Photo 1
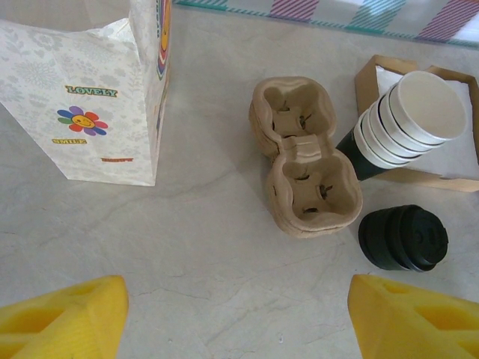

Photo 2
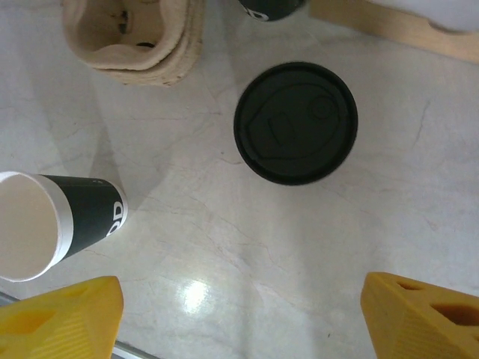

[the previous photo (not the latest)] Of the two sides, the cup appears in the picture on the right.
